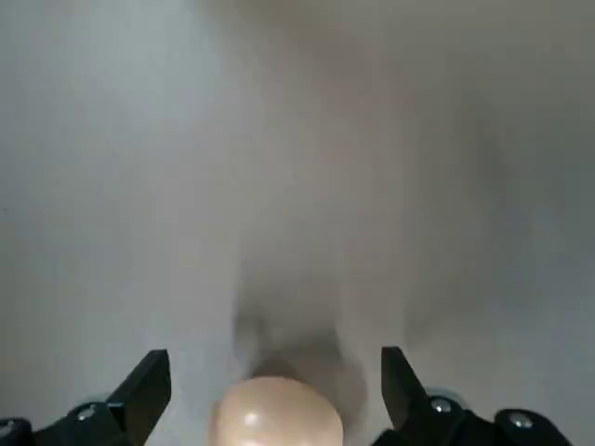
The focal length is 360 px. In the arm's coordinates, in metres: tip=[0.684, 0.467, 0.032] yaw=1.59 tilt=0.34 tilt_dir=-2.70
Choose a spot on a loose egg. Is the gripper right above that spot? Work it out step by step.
Loose egg: pixel (273, 413)
Where the gripper would land: (287, 344)
Error right in the image ~ 0.001 m
Error up in the image ~ -0.023 m
Image right, in the arm's axes = (cos(yaw), sin(yaw)) = (cos(1.59), sin(1.59)) = (-0.019, 1.000)
Image up, in the arm's axes = (-sin(yaw), cos(yaw)) = (-1.000, -0.019)
Move = error right * image right + error up * image up = 0.001 * (-0.019, 1.000) + (-0.023) * (-1.000, -0.019) = (0.023, 0.001) m
Target = tip + move = (0.684, 0.467) + (0.023, 0.001) = (0.707, 0.468) m
Distance to move = sqrt(0.023**2 + 0.001**2) = 0.023 m
Lined up (within 0.02 m)? 0.023 >= 0.02, so no
